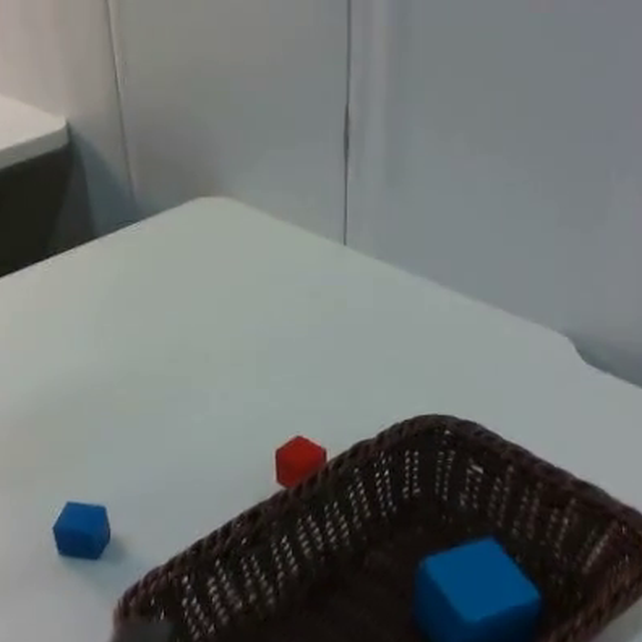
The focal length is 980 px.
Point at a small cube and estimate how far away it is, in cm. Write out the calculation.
Pixel: (479, 607)
Endpoints: (426, 635), (524, 574)
Span in pixels = √((524 − 426)² + (635 − 574)²) = 115 px
Actual span ≈ 6.8 cm
Depth = focal length × actual span / span in pixels = 980 × 6.8 / 115 = 57.9 cm
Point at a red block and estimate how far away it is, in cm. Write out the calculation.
Pixel: (302, 454)
Endpoints: (276, 473), (318, 446)
Span in pixels = √((318 − 276)² + (473 − 446)²) = 50 px
Actual span ≈ 3.7 cm
Depth = focal length × actual span / span in pixels = 980 × 3.7 / 50 = 72.5 cm
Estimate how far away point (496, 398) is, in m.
0.816
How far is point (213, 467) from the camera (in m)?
0.761
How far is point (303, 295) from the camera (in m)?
0.972
